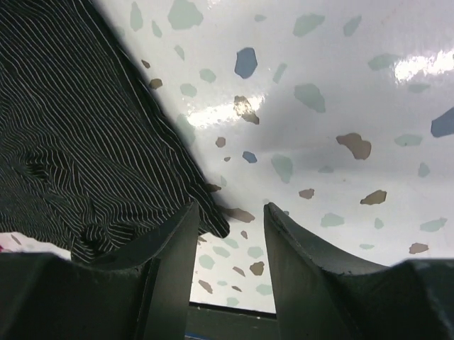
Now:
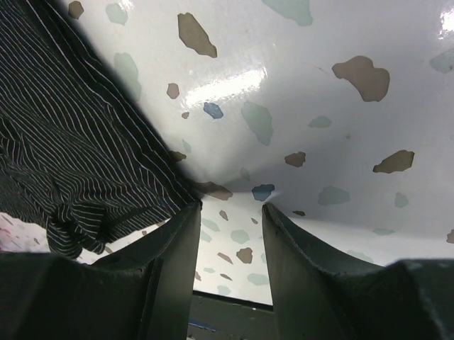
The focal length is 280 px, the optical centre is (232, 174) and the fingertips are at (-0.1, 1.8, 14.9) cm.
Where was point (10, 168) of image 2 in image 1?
[51, 192]
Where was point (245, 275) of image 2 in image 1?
[254, 286]
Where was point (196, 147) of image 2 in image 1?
[231, 182]
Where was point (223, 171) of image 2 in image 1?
[250, 199]
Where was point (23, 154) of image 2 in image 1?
[71, 180]
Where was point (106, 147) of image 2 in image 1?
[155, 179]
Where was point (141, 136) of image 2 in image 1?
[191, 173]
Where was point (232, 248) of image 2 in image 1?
[247, 262]
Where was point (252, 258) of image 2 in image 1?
[263, 270]
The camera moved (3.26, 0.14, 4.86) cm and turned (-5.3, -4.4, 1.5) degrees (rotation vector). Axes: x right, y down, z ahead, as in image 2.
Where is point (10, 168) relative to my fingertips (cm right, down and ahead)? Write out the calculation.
In image 1: (51, 192)
Lens distortion: small
Without the rotation = (51, 192) rotated by (5.3, 4.4, -1.5) degrees = (81, 170)
Parallax in x = 81 - 10 = 71 px
Pixels from centre = 81 - 232 = -151 px
Depth = (focal length × move right - pixels from centre × move ahead) / parallax = (280 × 3.26 - (-151) × 4.86) / 71 = (912.8 - (-733.86)) / 71 = 1646.66 / 71 = 23.2 cm
Right of the camera ≈ -18.7 cm
Down from the camera ≈ -0.5 cm
Offset = (right, down, depth) - fingertips = (-18.7, -0.5, 23.2) - (-0.1, 1.8, 14.9) = (-18.6, -2.3, 8.3) cm
Between the fingers? no
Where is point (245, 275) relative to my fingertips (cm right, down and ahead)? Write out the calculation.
In image 1: (254, 286)
Lens distortion: small
Without the rotation = (254, 286) rotated by (5.3, 4.4, -1.5) degrees = (277, 257)
Parallax in x = 277 - 245 = 32 px
Pixels from centre = 277 - 232 = 45 px
Depth = (focal length × move right - pixels from centre × move ahead) / parallax = (280 × 3.26 - 45 × 4.86) / 32 = (912.8 - 218.7) / 32 = 694.1 / 32 = 21.7 cm
Right of the camera = (x - centre x) × depth / focal length = (245 - 232) × 21.7 / 280 = 1.0 cm
Down from the camera = (y - centre y) × depth / focal length = (275 - 174) × 21.7 / 280 = 7.8 cm
Offset = (right, down, depth) - fingertips = (1.0, 7.8, 21.7) - (-0.1, 1.8, 14.9) = (1.1, 6.0, 6.8) cm
Between the fingers? no
